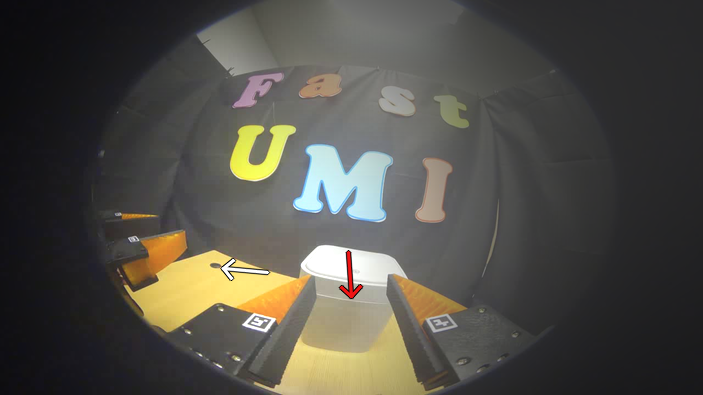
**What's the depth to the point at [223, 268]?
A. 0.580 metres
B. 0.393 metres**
A. 0.580 metres

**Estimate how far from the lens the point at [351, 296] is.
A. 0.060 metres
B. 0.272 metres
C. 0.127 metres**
B. 0.272 metres

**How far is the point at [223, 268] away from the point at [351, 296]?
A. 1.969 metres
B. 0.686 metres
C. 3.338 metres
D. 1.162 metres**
B. 0.686 metres

